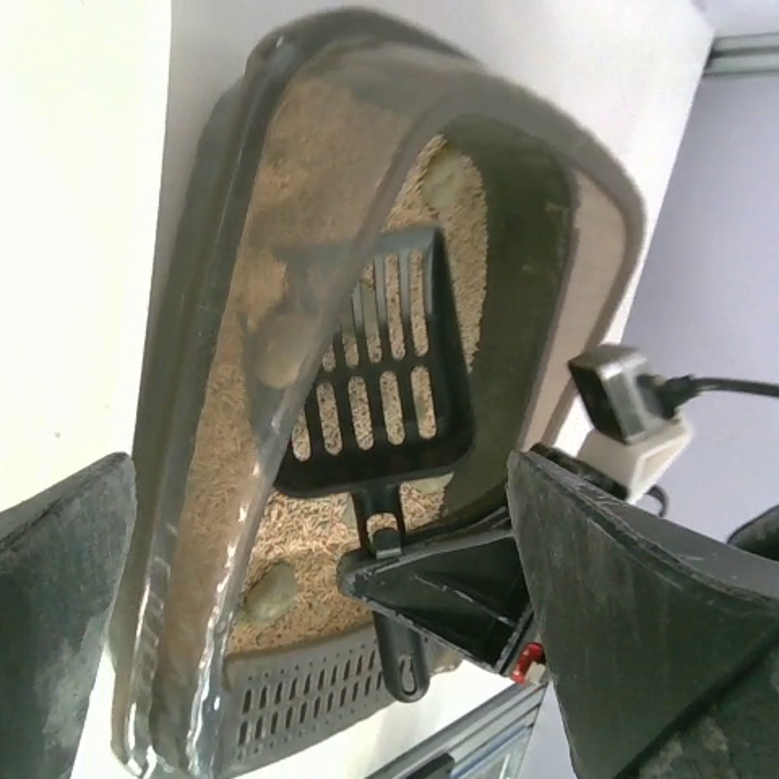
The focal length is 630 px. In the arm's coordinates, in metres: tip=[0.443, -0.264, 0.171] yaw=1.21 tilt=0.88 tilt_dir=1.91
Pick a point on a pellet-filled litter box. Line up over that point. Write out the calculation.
Pellet-filled litter box: pixel (362, 130)
Where the gripper would land: (64, 340)
Error right in the image ≈ 0.070 m
Error up in the image ≈ 0.077 m
Image right, in the arm's axes = (cos(yaw), sin(yaw)) = (cos(1.21), sin(1.21)) = (0.353, 0.936)
Image up, in the arm's axes = (-sin(yaw), cos(yaw)) = (-0.936, 0.353)
Move = error right * image right + error up * image up = 0.070 * (0.353, 0.936) + 0.077 * (-0.936, 0.353) = (-0.047, 0.093) m
Target = tip + move = (0.443, -0.264) + (-0.047, 0.093) = (0.396, -0.171) m
Distance to move = sqrt((-0.047)^2 + 0.093^2) = 0.104 m
Lined up before moving (within 0.02 m)? 0.104 >= 0.02, so no
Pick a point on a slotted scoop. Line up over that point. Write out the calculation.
Slotted scoop: pixel (383, 422)
Where the gripper would land: (64, 340)
Error right in the image ≈ 0.119 m
Error up in the image ≈ -0.051 m
Image right, in the arm's axes = (cos(yaw), sin(yaw)) = (cos(1.21), sin(1.21)) = (0.353, 0.936)
Image up, in the arm's axes = (-sin(yaw), cos(yaw)) = (-0.936, 0.353)
Move = error right * image right + error up * image up = 0.119 * (0.353, 0.936) + (-0.051) * (-0.936, 0.353) = (0.090, 0.093) m
Target = tip + move = (0.443, -0.264) + (0.090, 0.093) = (0.533, -0.171) m
Distance to move = sqrt(0.090^2 + 0.093^2) = 0.129 m
Lined up before moving (within 0.02 m)? 0.129 >= 0.02, so no
